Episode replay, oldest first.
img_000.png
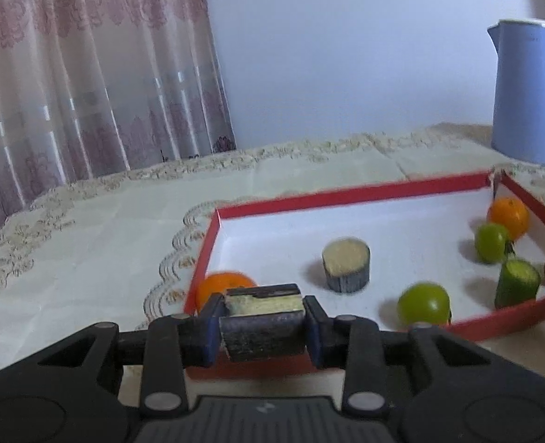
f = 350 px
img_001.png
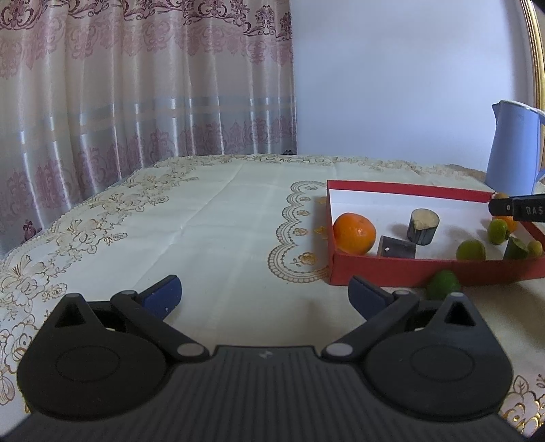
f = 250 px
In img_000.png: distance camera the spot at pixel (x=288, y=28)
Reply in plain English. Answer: Close to 107.3 cm.
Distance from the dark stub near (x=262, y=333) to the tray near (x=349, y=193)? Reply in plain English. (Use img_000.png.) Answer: I get 24.4 cm.
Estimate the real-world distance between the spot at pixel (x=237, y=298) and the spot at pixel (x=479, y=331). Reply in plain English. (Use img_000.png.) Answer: Estimated: 15.3 cm.
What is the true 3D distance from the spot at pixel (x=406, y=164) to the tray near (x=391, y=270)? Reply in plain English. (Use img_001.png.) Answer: Approximately 52.6 cm.
